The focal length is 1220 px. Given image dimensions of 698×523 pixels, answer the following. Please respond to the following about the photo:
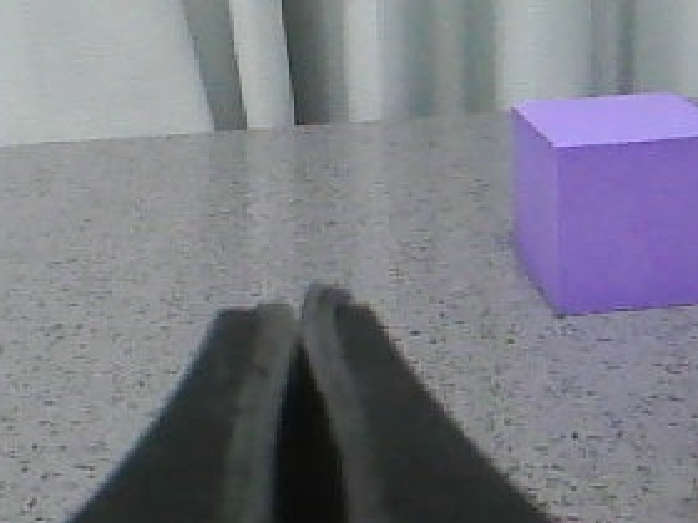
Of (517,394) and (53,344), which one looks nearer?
(517,394)

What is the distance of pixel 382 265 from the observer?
0.473 meters

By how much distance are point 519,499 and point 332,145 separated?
55.5cm

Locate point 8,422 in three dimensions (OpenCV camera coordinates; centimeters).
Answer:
(-10.2, 4.8, 37.1)

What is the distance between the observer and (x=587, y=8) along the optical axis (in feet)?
2.214

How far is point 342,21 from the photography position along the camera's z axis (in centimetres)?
67.5

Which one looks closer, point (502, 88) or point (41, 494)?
point (41, 494)

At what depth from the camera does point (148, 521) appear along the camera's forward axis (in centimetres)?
7.9

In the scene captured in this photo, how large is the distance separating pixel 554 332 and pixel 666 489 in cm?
9.4

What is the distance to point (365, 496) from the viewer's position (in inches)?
3.28

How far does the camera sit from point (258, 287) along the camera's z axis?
45.8cm

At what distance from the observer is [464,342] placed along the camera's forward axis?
1.337ft

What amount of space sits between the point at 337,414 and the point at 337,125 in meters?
0.579

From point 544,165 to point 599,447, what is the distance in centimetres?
11.1

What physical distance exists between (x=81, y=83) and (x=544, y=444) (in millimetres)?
396

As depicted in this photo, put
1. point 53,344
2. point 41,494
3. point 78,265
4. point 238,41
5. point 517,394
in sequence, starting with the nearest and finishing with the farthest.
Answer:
point 41,494 < point 517,394 < point 53,344 < point 78,265 < point 238,41

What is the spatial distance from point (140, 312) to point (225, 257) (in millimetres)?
56

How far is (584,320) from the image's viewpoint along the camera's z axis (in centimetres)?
42.0

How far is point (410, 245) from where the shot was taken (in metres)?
0.491

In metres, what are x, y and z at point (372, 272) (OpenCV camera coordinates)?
(0.009, 0.004, 0.468)

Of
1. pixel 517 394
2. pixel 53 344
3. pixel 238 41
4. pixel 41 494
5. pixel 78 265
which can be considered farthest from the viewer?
pixel 238 41

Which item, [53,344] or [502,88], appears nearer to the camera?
[53,344]

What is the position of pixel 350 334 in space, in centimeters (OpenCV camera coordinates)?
(0.0, 0.6, 11.1)
